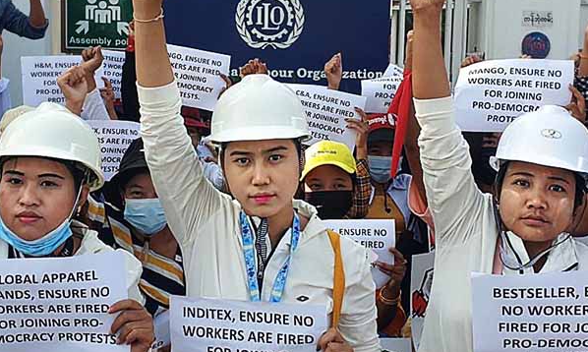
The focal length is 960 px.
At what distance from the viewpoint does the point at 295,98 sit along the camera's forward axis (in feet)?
11.7

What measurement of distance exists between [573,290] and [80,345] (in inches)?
65.3

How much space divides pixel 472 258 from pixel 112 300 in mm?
1322

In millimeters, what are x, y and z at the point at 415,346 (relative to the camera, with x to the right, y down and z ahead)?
(574, 808, 4592)

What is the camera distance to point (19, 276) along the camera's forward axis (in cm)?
315

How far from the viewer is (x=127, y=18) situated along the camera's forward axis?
7917 millimetres

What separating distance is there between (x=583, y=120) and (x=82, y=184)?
2.57m

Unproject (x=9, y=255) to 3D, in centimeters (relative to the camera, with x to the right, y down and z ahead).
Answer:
(-99, 28, 331)

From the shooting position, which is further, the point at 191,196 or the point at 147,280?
the point at 147,280

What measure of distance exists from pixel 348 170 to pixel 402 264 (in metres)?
0.59

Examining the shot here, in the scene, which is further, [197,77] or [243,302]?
[197,77]

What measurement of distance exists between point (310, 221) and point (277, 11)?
14.8 ft

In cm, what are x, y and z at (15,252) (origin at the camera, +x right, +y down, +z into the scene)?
(-97, 26, 331)

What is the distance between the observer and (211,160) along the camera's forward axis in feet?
17.7

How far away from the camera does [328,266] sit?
3.43m

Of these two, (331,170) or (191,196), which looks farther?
(331,170)

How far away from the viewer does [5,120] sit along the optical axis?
449 cm

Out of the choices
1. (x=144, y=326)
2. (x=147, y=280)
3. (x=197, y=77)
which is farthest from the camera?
(x=197, y=77)

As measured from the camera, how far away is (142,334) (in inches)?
125

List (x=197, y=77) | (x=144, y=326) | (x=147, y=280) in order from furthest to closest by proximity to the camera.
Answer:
(x=197, y=77) > (x=147, y=280) > (x=144, y=326)

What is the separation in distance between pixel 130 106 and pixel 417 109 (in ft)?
8.31

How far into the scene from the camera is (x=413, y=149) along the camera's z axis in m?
4.14

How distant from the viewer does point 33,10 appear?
6848 mm
